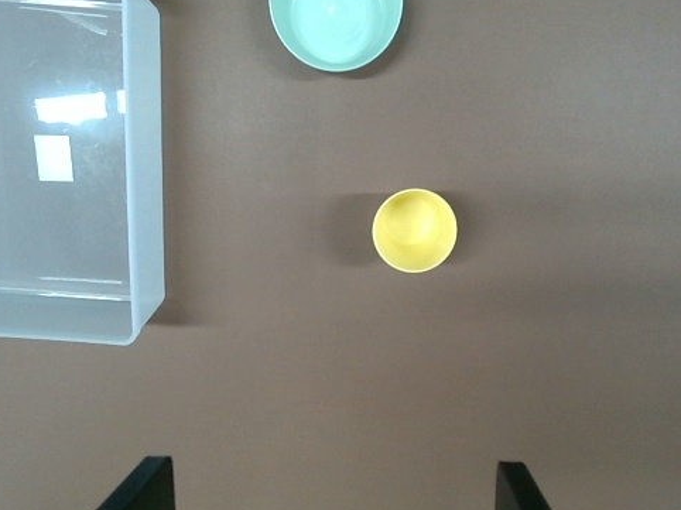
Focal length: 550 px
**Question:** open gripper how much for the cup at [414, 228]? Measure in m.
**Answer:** I'd put it at 0.084 m.

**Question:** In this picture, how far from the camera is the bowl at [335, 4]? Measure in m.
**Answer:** Maybe 0.527 m.

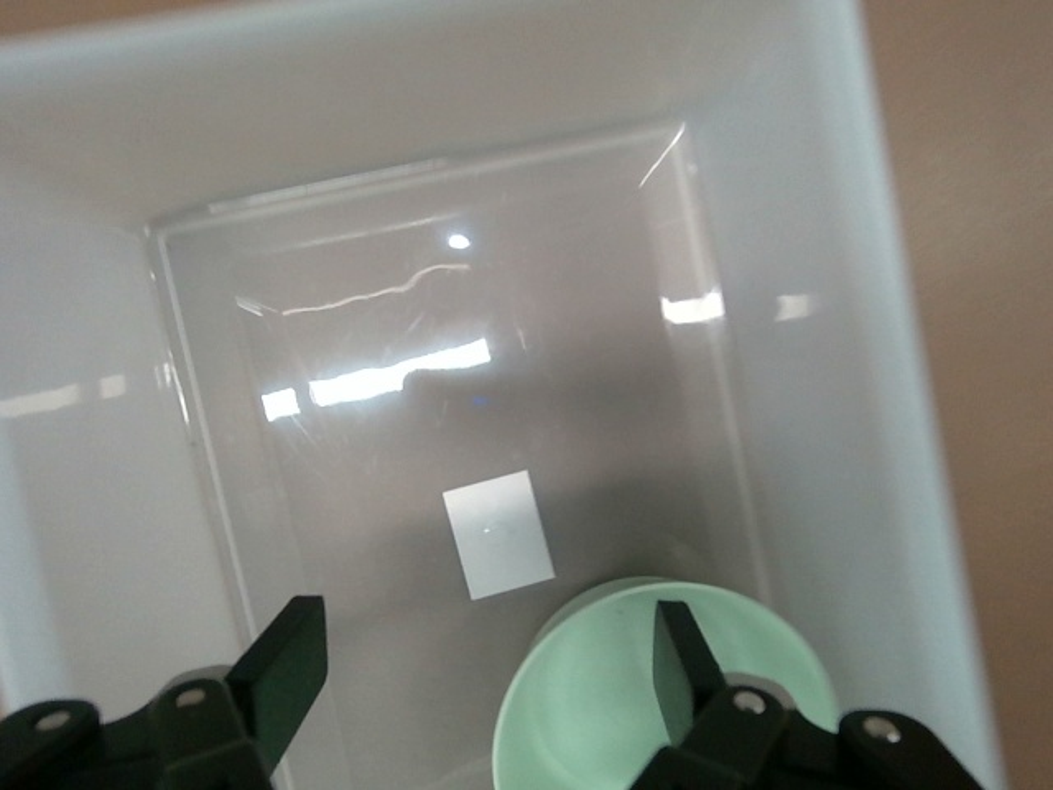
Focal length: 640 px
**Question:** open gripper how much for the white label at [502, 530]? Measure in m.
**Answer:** I'd put it at 0.036 m.

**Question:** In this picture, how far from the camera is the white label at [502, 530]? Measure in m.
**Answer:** Maybe 0.261 m.

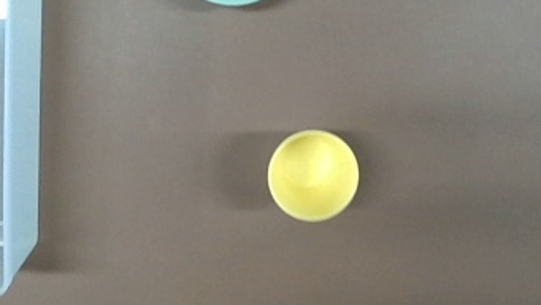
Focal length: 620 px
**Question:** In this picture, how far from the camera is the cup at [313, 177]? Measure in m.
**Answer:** Maybe 0.603 m.

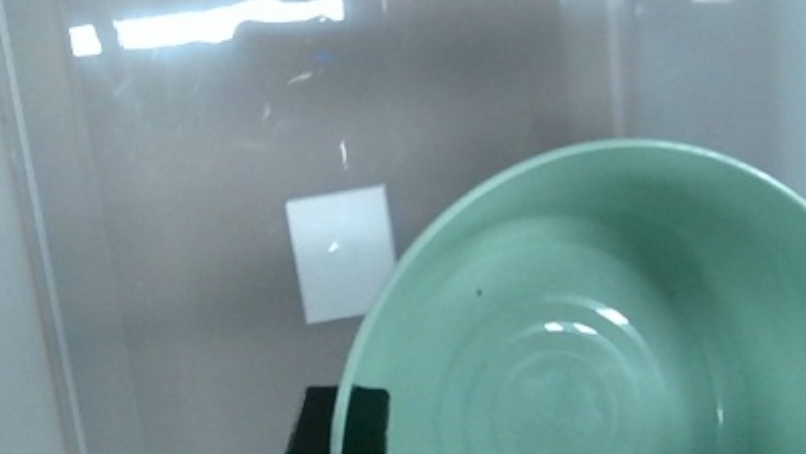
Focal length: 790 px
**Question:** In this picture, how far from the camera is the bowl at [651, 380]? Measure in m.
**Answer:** Maybe 0.191 m.

